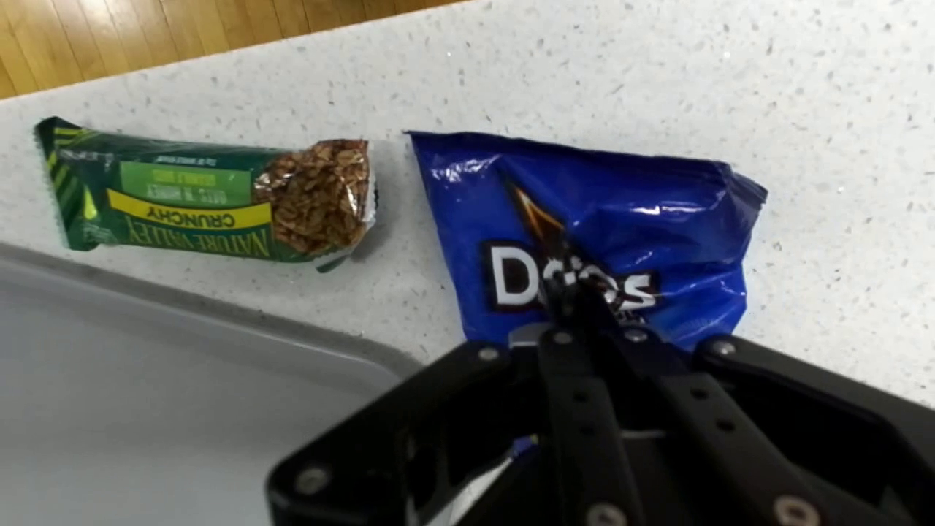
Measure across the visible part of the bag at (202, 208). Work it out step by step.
Physical span ≈ 4.2 cm
Opposite edges: (199, 251), (207, 144)
Span in the image = √((207 - 199)² + (251 - 144)²) = 107 px
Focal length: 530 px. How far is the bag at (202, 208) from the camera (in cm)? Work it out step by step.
Distance from the camera = focal length × physical span / span in the image = 530 × 4.2 / 107 = 20.8 cm
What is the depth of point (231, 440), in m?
0.271
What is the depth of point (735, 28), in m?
0.174
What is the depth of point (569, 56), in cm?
18.4
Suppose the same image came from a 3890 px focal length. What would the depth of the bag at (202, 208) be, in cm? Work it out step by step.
Distance from the camera = focal length × physical span / span in the image = 3890 × 4.2 / 107 = 152.7 cm
